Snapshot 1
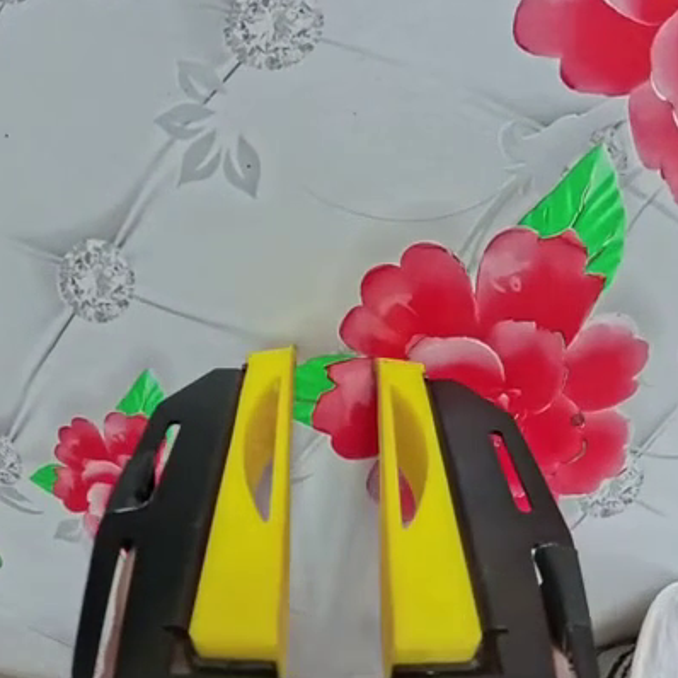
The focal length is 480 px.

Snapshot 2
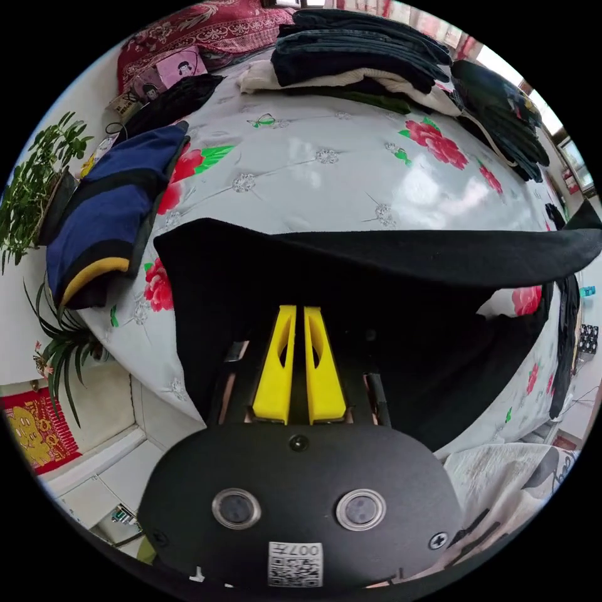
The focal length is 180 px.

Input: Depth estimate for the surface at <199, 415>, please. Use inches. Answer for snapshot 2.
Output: 8 inches
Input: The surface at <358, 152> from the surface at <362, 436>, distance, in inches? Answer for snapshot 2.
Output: 13 inches
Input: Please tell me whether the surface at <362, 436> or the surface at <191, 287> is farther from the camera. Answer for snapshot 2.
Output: The surface at <191, 287>
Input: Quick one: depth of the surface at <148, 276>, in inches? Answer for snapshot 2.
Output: 8 inches
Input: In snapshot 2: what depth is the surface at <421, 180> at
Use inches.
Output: 8 inches
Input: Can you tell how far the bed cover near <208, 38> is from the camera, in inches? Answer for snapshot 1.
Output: 5 inches
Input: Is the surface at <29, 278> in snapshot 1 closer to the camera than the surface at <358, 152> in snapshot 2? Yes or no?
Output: Yes
